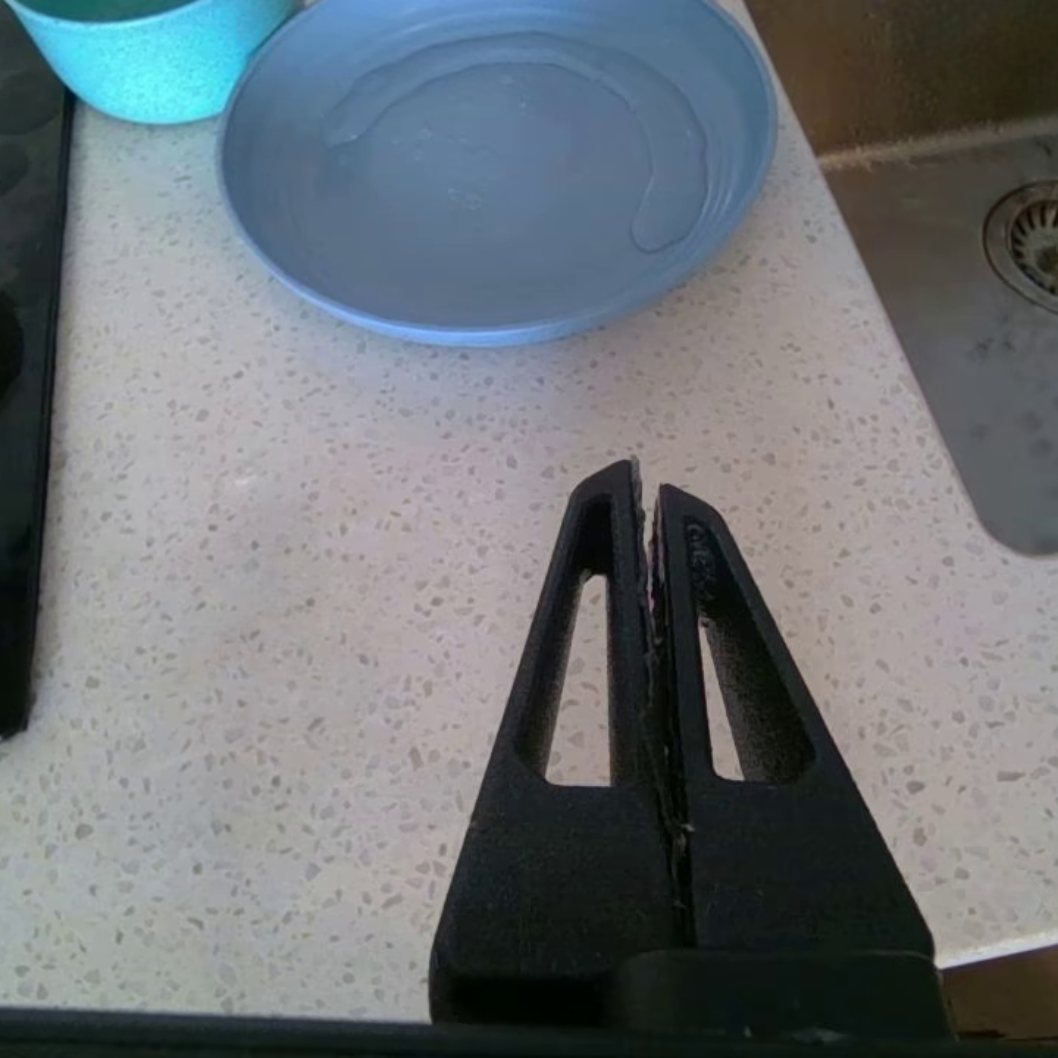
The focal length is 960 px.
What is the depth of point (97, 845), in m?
0.26
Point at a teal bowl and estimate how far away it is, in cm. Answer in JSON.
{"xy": [147, 56], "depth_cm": 37.2}
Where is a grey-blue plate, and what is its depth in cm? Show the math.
Pixel: (500, 152)
Edges: (221, 172), (766, 172)
Span in the image = 766 − 221 = 545 px
True span ≈ 20.1 cm
Depth = focal length × true span / span in the image = 960 × 20.1 / 545 = 35.4 cm
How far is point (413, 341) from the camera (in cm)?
33.8
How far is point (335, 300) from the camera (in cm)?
31.8
